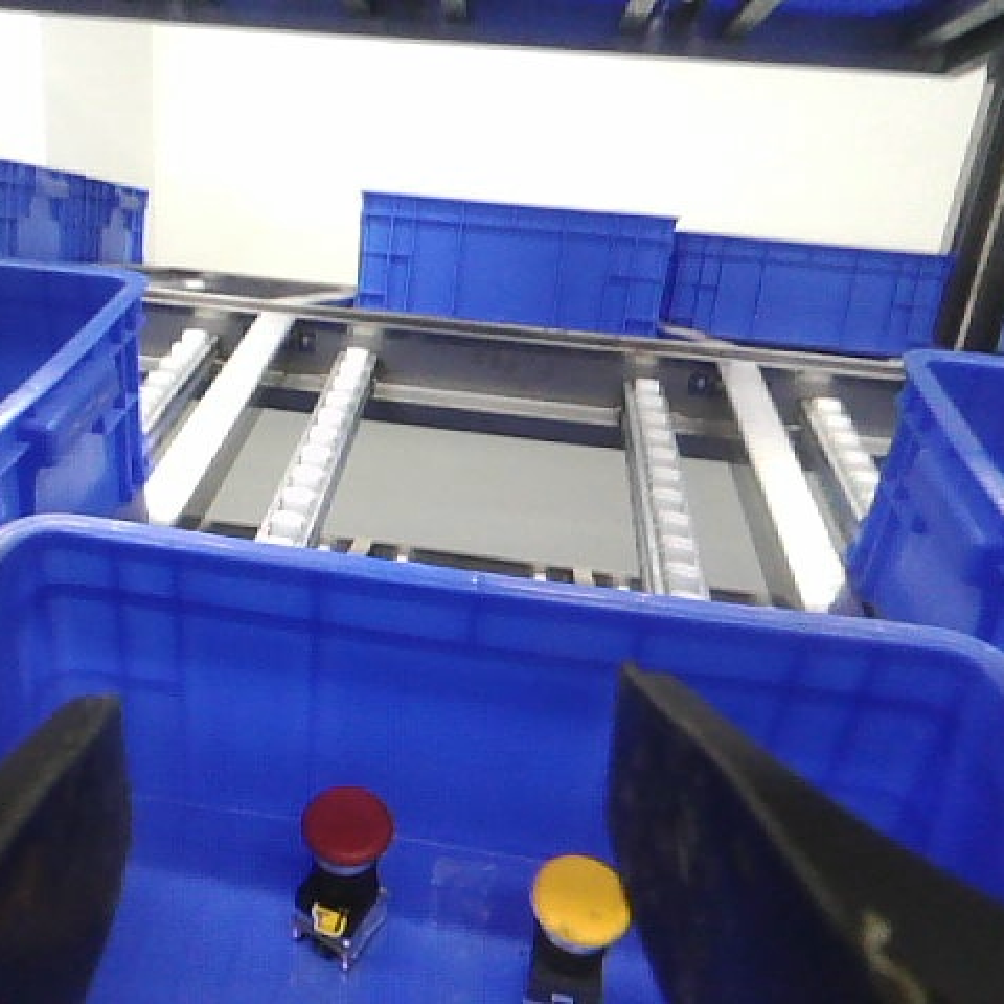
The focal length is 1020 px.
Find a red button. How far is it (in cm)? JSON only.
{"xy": [346, 820], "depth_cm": 42.9}
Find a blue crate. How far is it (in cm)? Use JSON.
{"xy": [440, 256], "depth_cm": 136.8}
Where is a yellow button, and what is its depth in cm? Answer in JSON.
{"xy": [578, 900], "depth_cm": 39.9}
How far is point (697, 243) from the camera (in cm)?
155.9
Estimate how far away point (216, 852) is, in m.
0.50
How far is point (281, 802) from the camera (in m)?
0.51
